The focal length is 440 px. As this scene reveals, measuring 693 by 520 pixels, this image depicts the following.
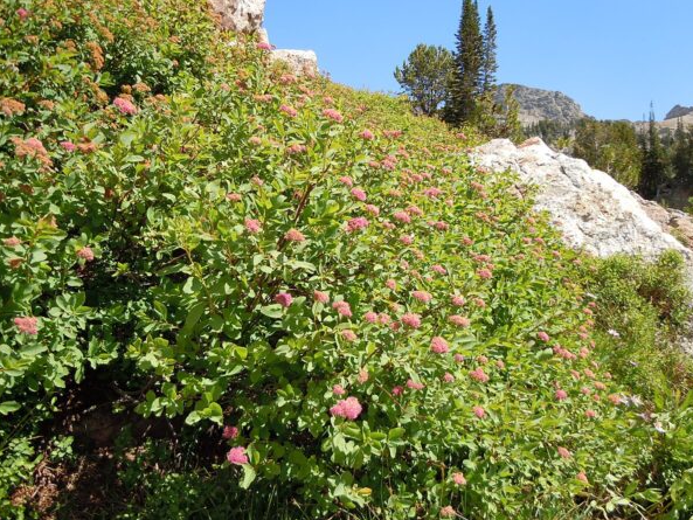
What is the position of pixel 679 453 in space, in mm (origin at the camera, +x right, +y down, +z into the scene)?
(2262, 1318, 3008)

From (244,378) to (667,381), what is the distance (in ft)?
15.4

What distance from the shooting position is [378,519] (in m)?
2.19

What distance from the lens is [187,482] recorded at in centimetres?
238

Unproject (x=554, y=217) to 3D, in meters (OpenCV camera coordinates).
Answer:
(3.66, -0.74, 7.80)

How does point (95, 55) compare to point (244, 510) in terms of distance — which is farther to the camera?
point (95, 55)

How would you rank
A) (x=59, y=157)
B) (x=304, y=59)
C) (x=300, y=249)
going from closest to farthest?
(x=300, y=249), (x=59, y=157), (x=304, y=59)

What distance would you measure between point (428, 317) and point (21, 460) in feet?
7.04

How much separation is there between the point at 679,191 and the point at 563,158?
174 feet

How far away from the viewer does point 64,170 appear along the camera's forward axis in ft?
6.73

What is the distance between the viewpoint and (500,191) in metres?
5.51

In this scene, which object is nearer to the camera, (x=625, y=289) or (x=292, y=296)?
(x=292, y=296)

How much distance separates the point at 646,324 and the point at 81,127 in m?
6.65

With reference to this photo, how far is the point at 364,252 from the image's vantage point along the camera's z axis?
236 centimetres

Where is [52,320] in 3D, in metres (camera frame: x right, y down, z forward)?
(-1.29, 0.27, 1.95)

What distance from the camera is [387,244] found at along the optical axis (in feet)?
8.06

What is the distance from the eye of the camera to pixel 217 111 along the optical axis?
3077 millimetres

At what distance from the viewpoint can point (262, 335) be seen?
92.7 inches

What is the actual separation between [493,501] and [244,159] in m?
2.28

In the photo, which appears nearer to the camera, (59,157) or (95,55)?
(59,157)

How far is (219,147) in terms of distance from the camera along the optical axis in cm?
263

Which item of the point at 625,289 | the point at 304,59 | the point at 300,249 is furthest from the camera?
the point at 304,59

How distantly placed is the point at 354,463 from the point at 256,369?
0.57m
